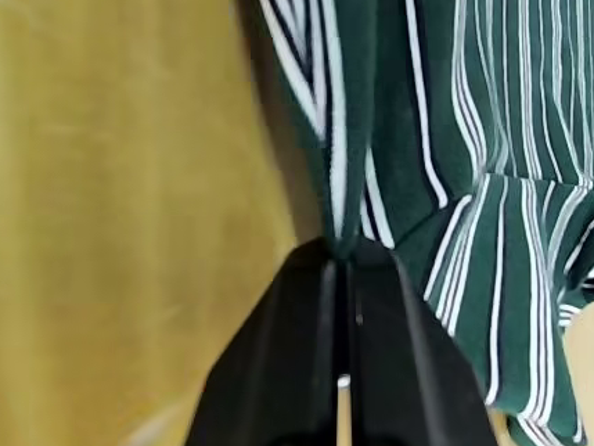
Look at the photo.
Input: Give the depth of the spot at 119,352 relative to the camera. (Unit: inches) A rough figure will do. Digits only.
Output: 4
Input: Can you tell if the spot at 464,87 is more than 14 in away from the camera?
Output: nope
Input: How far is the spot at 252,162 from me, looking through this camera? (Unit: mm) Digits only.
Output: 117
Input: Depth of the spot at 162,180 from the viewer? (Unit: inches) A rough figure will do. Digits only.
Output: 4
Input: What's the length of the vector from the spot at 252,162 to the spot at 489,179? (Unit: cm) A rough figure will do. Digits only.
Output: 11
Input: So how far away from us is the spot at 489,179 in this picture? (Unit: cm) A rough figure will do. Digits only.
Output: 18
